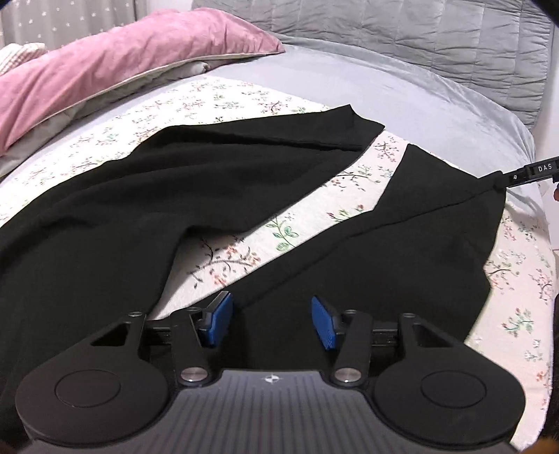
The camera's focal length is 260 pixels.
### Quick one: pixel (91,203) or pixel (78,158), which is farther out from the camera?
pixel (78,158)

### How far off is pixel (240,199) from whoever took this picture, in m? No need to be exact. Digits only.
0.21

### Depth reading at pixel (144,46), in m? No need to be exact. Digits only.
0.40

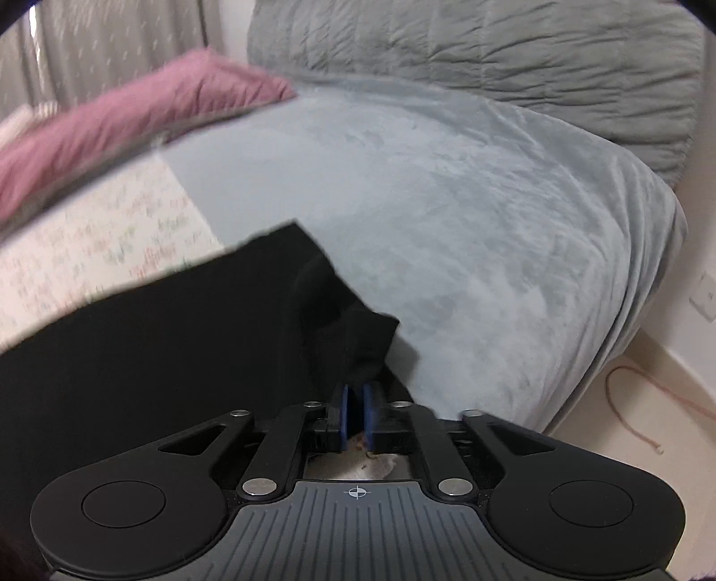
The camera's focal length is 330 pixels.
### Quick one: pixel (283,187) or pixel (249,249), which is farther out from the camera?
pixel (283,187)

### How far off is pixel (244,117) from whoever took this picture, in m? No need to be exact. Digits only.
0.67

### Depth reading at pixel (470,425), in m? No need to be exact. Digits only.
0.08

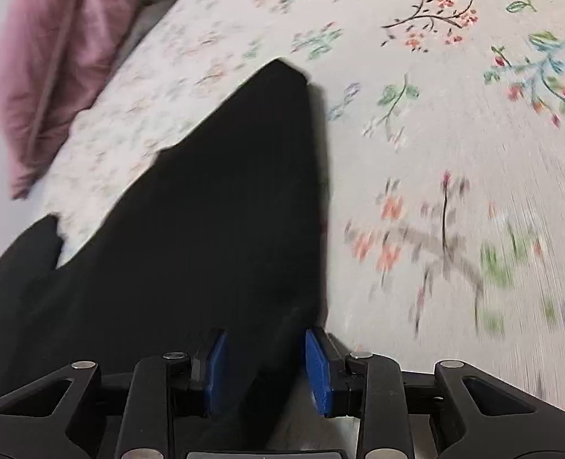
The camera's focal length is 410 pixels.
### Quick one: pixel (7,363) or pixel (545,385), which is farther out from the camera?
pixel (7,363)

### How far off is pixel (200,371) from whoever took this picture, in m? No need to be exact. Digits only.
0.09

### Depth reading at pixel (524,91), in m? No need to be exact. Digits only.
0.13

